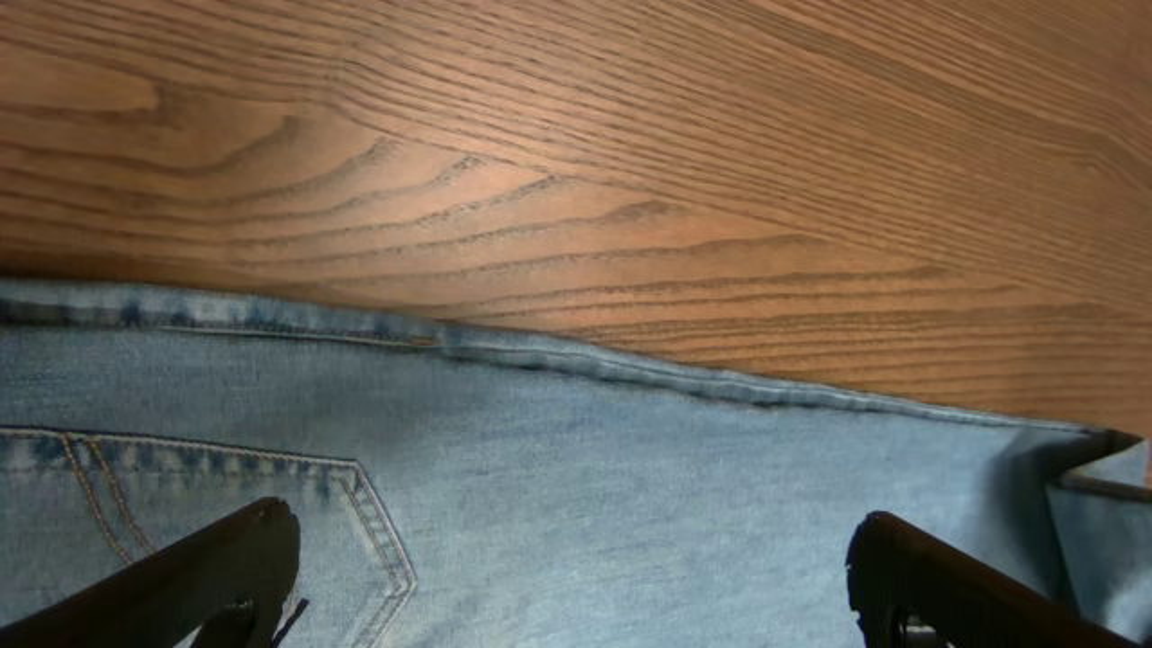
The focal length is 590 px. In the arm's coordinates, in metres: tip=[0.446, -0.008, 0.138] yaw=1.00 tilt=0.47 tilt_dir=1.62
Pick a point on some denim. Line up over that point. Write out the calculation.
Denim: at (553, 492)
Going straight down, the gripper lands at: (430, 345)
Gap right in the picture ≈ 0.052 m
Gap up in the picture ≈ -0.071 m
Picture right, in the arm's axes = (cos(yaw), sin(yaw)) = (cos(1.00), sin(1.00)) = (0.540, 0.841)
Picture up, in the arm's axes = (-sin(yaw), cos(yaw)) = (-0.841, 0.540)
Move = gap right × picture right + gap up × picture up = 0.052 × (0.540, 0.841) + (-0.071) × (-0.841, 0.540) = (0.088, 0.005) m
Goal = tip + move = (0.446, -0.008) + (0.088, 0.005) = (0.534, -0.003) m
Length of the move = √(0.088² + 0.005²) = 0.088 m
Lined up before moving (within 0.02 m)? 0.088 ≥ 0.02, so no
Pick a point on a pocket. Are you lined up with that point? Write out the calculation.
Pocket: at (110, 494)
Going straight down, the gripper lands at: (430, 345)
Gap right in the picture ≈ -0.109 m
Gap up in the picture ≈ -0.044 m
Picture right, in the arm's axes = (cos(yaw), sin(yaw)) = (cos(1.00), sin(1.00)) = (0.540, 0.841)
Picture up, in the arm's axes = (-sin(yaw), cos(yaw)) = (-0.841, 0.540)
Move = gap right × picture right + gap up × picture up = -0.109 × (0.540, 0.841) + (-0.044) × (-0.841, 0.540) = (-0.022, -0.115) m
Goal = tip + move = (0.446, -0.008) + (-0.022, -0.115) = (0.424, -0.123) m
Length of the move = √((-0.022)² + (-0.115)²) = 0.117 m
Lined up (within 0.02 m)? 0.117 ≥ 0.02, so no
